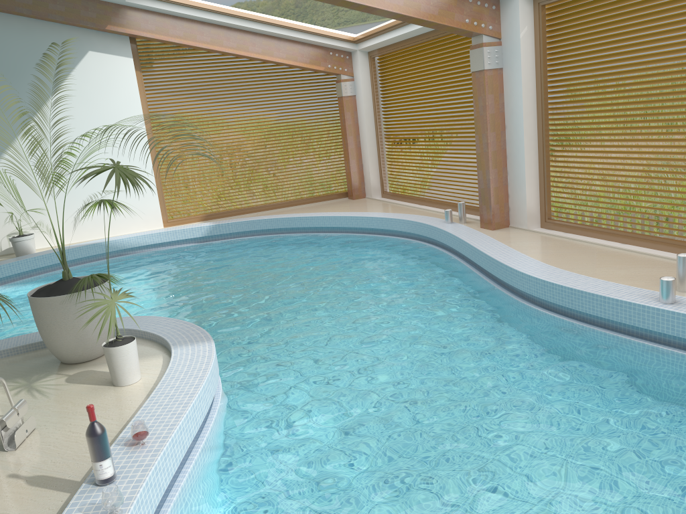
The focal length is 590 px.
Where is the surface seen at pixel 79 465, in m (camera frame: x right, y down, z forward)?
(-1.54, 1.22, 3.47)

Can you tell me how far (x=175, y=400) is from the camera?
13.1 feet

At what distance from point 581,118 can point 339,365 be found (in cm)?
473

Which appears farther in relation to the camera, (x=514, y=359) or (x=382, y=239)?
(x=382, y=239)

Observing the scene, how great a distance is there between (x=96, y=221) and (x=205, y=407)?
326 inches

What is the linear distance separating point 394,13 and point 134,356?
520 cm

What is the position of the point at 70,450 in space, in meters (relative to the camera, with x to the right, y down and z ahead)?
(-1.67, 1.19, 3.65)

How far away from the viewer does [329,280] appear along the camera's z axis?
774 cm

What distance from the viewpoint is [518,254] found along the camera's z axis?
6.68 m

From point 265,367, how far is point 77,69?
8.20 m

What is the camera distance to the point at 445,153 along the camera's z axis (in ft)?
35.0

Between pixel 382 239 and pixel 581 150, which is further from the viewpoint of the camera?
pixel 382 239

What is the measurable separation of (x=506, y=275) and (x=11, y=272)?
7.91 meters

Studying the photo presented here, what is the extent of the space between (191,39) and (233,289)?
5.73 m

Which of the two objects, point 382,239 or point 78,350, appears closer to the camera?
point 78,350

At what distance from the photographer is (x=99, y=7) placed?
10453mm

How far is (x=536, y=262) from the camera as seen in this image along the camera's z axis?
631 cm

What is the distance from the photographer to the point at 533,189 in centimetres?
808

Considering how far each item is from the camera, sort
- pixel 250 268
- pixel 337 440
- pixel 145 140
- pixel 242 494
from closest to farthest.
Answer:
pixel 242 494 < pixel 337 440 < pixel 250 268 < pixel 145 140

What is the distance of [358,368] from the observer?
16.3 ft

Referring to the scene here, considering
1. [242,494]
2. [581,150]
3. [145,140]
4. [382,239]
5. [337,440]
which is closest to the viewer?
[242,494]

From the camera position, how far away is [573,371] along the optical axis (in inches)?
177

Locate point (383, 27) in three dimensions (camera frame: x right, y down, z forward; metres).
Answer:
(0.72, -4.10, 10.63)
